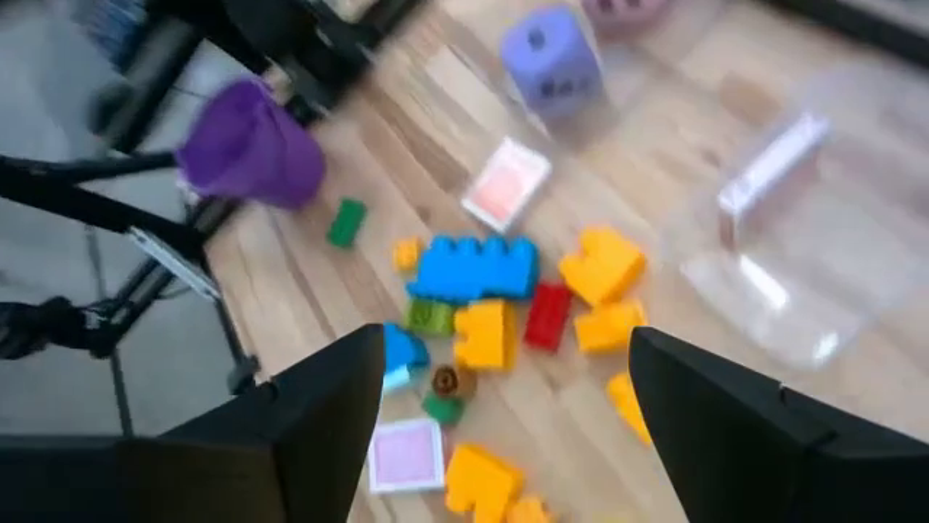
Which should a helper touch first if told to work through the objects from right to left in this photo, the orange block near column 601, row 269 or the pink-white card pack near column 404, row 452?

the orange block

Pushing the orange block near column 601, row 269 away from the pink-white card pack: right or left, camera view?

right

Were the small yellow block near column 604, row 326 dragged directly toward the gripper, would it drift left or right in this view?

left

